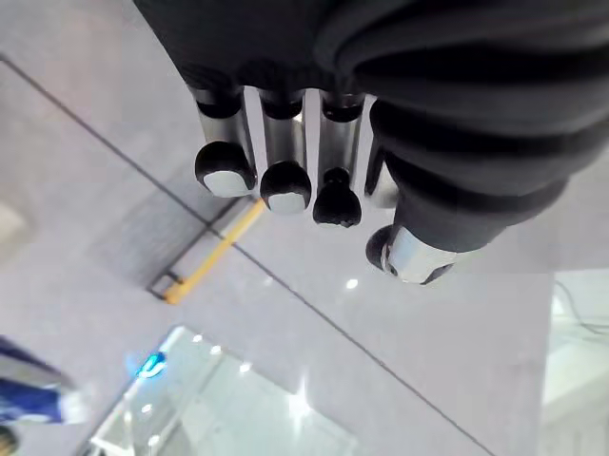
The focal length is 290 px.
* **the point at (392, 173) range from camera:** 7.4 centimetres
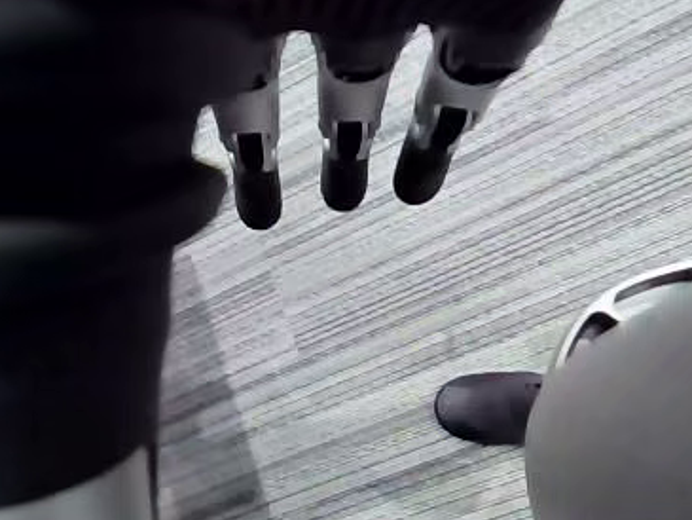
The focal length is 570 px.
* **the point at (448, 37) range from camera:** 10.4 centimetres
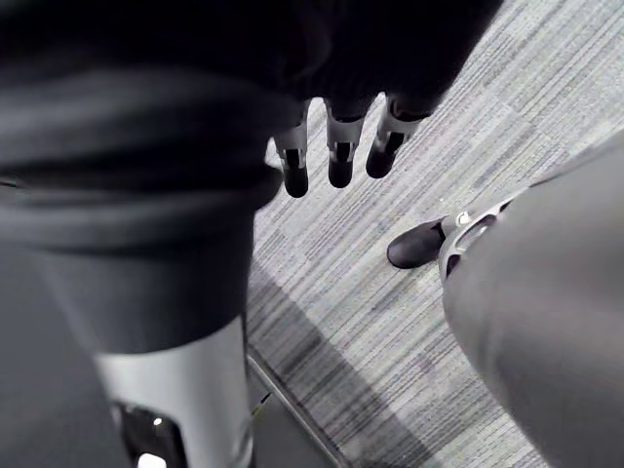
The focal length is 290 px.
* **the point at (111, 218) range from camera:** 5.3 centimetres
